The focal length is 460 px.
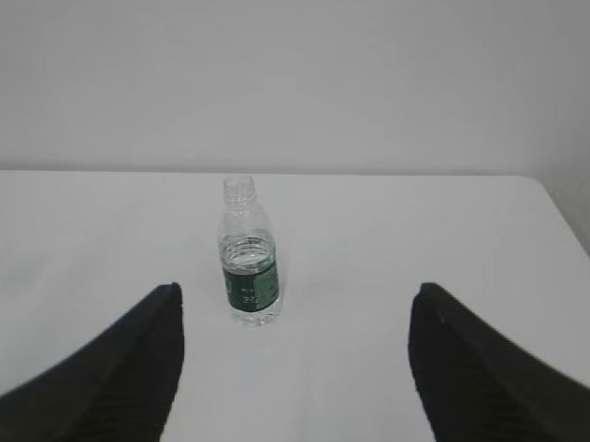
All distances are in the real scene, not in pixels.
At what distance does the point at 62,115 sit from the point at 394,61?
0.535m

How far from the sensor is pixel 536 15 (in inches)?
23.57

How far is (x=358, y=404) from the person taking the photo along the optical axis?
0.427 m

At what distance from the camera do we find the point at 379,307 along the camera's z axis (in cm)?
52.2

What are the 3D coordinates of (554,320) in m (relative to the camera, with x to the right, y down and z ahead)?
(0.276, 0.106, 0.495)

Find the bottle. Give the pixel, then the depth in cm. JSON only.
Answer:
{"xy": [249, 254], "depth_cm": 45.6}

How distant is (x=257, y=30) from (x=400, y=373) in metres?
0.483

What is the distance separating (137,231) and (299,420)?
1.201ft

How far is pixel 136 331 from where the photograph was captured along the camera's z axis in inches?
3.60

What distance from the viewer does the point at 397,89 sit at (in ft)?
2.232

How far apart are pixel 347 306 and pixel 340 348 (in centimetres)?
5.9

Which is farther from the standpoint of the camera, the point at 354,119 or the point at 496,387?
the point at 354,119

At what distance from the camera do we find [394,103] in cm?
69.5

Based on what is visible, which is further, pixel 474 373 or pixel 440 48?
pixel 440 48

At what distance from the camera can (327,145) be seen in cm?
74.9

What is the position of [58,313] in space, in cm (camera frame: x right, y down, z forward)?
(-26.9, 10.5, 53.3)

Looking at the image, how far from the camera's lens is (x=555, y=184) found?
2.498 feet

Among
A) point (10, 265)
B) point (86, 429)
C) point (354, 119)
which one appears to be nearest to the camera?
point (86, 429)
